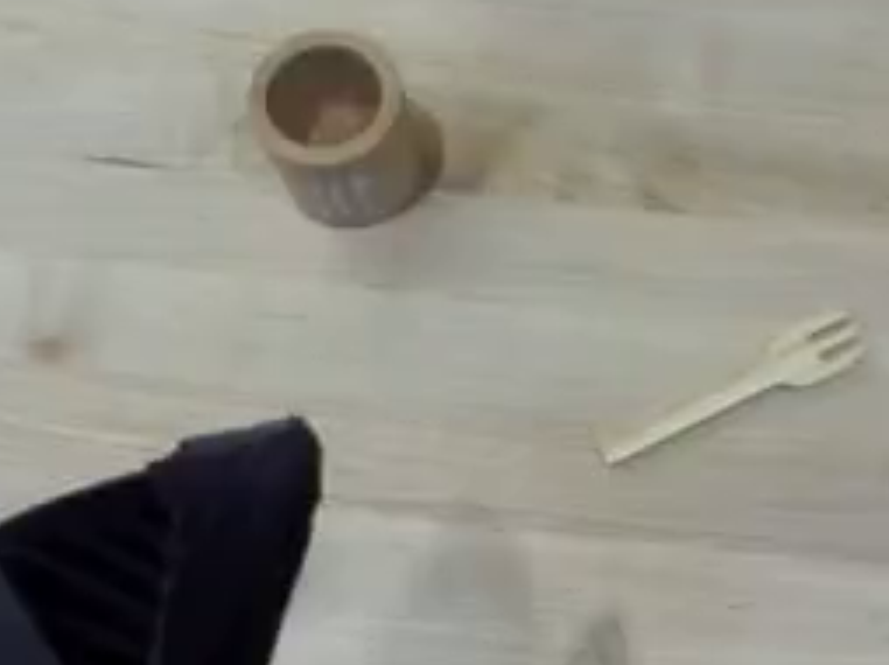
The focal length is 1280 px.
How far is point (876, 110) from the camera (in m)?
0.54
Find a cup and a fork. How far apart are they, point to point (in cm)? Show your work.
Cup: pixel (330, 120), depth: about 51.1 cm
Fork: pixel (736, 393), depth: about 49.5 cm
Difference in the image plane: about 19.4 cm
Depth difference = 51.1 - 49.5 = 1.6 cm
Total distance = sqrt(difference in the image plane^2 + depth difference^2) = sqrt(19.4^2 + 1.6^2) = 19.5 cm
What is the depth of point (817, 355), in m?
0.50
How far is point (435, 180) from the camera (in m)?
0.53
